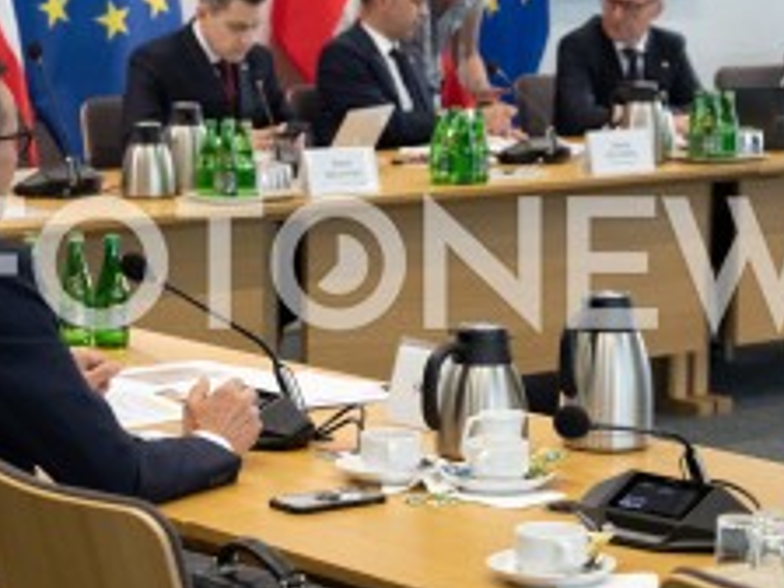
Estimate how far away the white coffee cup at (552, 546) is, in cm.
313.7
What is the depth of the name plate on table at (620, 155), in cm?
744.9
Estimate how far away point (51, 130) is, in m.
6.691
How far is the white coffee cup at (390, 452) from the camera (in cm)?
373.0
